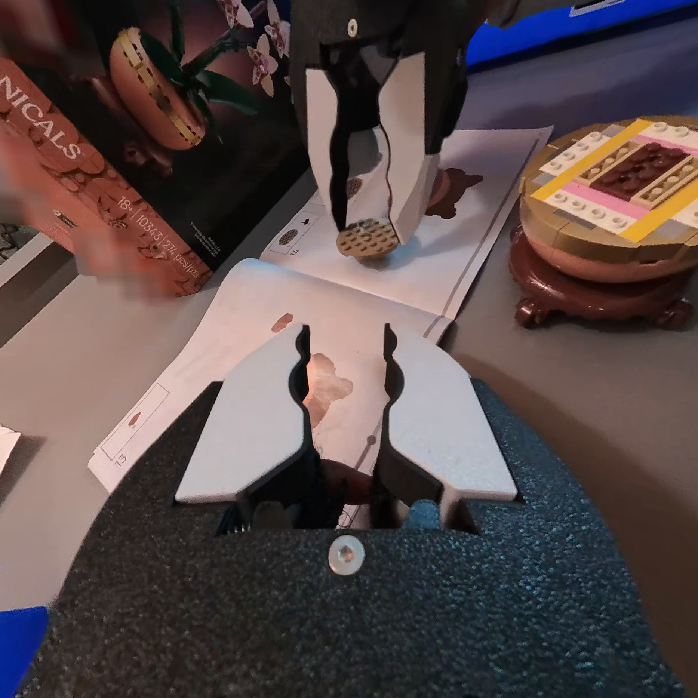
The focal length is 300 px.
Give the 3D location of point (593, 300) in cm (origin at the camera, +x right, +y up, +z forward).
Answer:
(11.4, 2.3, 14.0)

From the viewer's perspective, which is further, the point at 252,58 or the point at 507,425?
the point at 252,58

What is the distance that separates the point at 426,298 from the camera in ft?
0.645

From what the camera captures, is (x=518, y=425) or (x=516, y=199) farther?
(x=516, y=199)

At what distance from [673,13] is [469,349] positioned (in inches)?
15.30

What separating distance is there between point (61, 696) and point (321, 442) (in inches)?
5.24

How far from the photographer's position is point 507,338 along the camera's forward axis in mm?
169

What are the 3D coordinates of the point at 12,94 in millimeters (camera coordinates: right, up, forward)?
(-170, 129, 150)

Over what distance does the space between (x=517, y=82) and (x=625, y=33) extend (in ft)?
0.331

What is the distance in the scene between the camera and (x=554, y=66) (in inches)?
11.15

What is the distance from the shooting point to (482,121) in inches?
10.77

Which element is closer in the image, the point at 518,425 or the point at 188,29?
the point at 518,425

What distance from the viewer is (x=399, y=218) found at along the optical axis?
0.602 ft

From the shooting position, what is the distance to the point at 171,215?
0.752ft

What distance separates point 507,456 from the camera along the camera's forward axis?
2.76 inches

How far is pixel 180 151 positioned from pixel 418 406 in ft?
0.832

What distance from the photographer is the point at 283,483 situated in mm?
69
